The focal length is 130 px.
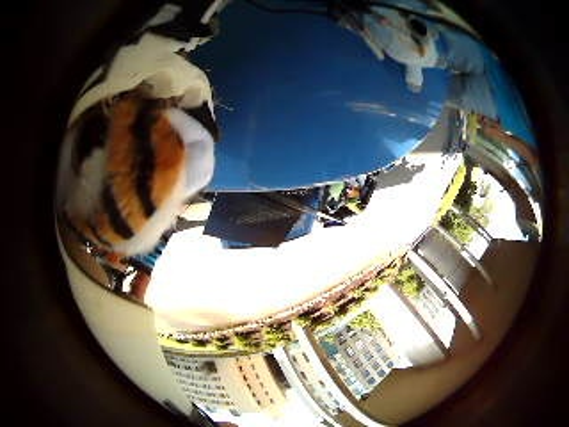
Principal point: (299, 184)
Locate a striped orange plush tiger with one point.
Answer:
(134,166)

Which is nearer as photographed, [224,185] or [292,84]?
[292,84]

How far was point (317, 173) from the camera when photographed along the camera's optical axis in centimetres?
15.9

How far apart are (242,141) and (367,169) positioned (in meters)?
0.18

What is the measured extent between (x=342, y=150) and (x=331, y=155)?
17 millimetres

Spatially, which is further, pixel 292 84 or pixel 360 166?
pixel 360 166

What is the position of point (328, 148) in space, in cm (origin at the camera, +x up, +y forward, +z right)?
(5.7, 14.6, 3.6)

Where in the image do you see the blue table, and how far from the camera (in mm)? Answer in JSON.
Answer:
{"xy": [312, 98], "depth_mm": 110}

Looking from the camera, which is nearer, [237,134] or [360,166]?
[237,134]

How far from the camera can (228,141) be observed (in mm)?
103

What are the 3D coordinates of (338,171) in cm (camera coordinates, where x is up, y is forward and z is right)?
(3.5, 17.1, 5.6)

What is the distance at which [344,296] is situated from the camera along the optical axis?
4248 millimetres

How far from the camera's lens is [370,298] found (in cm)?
468.5

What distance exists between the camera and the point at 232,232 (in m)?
0.47

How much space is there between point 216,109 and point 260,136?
0.147 feet

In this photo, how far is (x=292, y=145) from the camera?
12.8 centimetres

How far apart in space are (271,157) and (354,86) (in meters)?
0.13

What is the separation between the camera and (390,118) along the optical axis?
157 millimetres

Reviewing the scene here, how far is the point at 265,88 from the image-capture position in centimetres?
9.1
